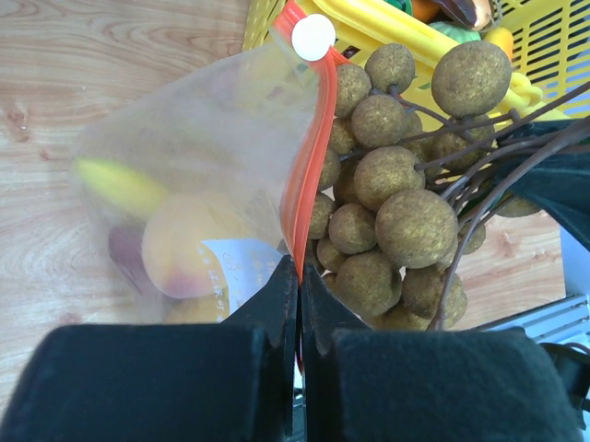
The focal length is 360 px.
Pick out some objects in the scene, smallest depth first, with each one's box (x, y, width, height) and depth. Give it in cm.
- brown longan fruit bunch: [376, 189, 82, 80]; 11.8 cm
- brown longan fruit bunch: [431, 41, 81, 77]; 12.5 cm
- brown longan fruit bunch: [354, 146, 71, 66]; 13.6 cm
- brown longan fruit bunch: [351, 95, 56, 53]; 14.5 cm
- brown longan fruit bunch: [335, 251, 66, 67]; 15.1 cm
- brown longan fruit bunch: [365, 43, 51, 51]; 15.2 cm
- brown longan fruit bunch: [335, 64, 37, 54]; 15.3 cm
- brown longan fruit bunch: [328, 204, 48, 51]; 15.4 cm
- brown longan fruit bunch: [328, 118, 28, 37]; 16.2 cm
- yellow plastic basket: [243, 0, 347, 119]; 47.9 cm

